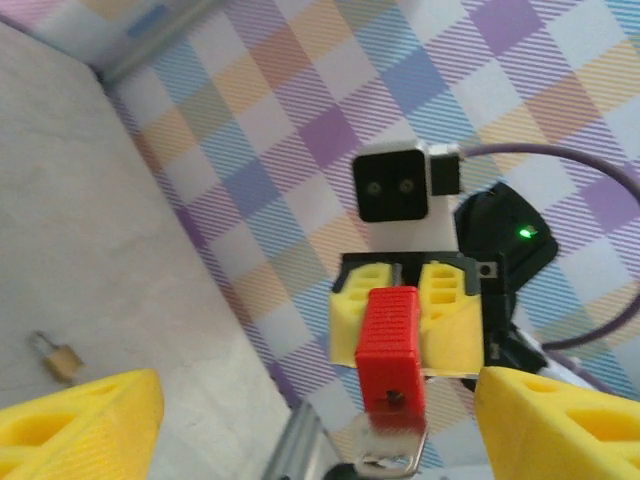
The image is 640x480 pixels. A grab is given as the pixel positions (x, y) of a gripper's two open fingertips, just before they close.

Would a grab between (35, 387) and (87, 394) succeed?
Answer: No

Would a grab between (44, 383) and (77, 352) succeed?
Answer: Yes

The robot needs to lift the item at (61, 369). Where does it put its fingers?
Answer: [[30, 378], [88, 355]]

